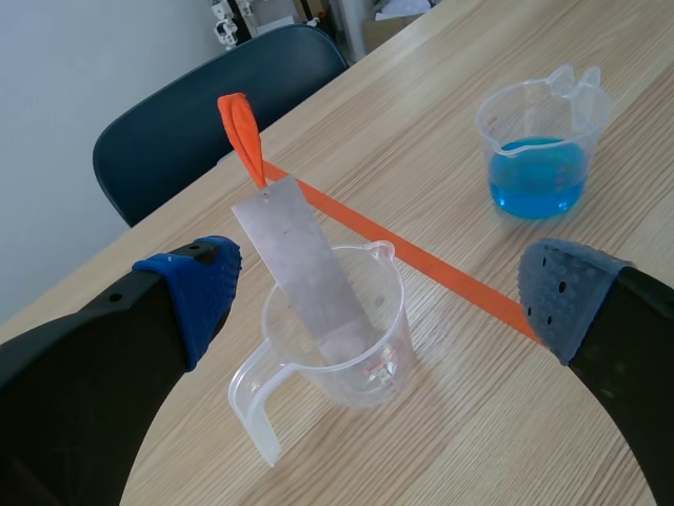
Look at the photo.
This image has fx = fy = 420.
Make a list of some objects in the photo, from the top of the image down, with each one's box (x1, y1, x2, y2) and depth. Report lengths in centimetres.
- cardboard box: [363, 12, 421, 53], 218.8 cm
- dark blue chair: [93, 24, 348, 227], 63.3 cm
- clear plastic measuring cup: [476, 65, 611, 218], 37.3 cm
- orange ribbon loop: [218, 93, 266, 189], 24.6 cm
- blue liquid: [490, 137, 587, 219], 31.9 cm
- orange tape strip: [263, 161, 540, 344], 31.1 cm
- clear plastic measuring cup: [229, 241, 414, 466], 23.4 cm

